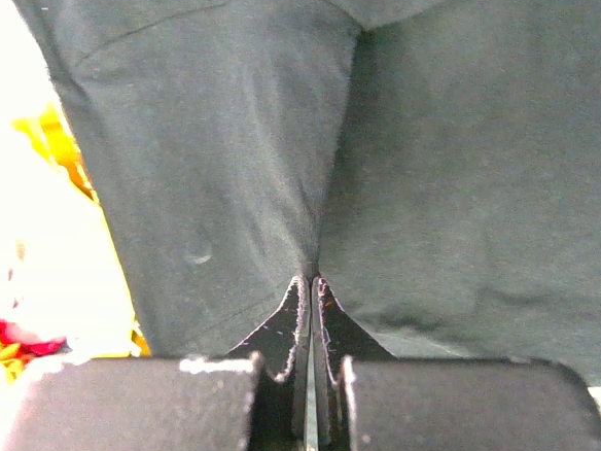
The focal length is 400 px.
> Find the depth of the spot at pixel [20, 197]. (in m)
Somewhere near 0.377 m.
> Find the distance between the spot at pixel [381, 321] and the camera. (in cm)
24.4 cm, roughly.
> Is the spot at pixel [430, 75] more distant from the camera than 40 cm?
no
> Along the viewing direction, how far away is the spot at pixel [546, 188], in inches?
Somewhere near 6.6 in.
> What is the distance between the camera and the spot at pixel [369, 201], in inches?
That's 8.6 in.
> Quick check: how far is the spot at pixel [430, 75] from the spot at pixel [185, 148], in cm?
Estimated: 15.7 cm.
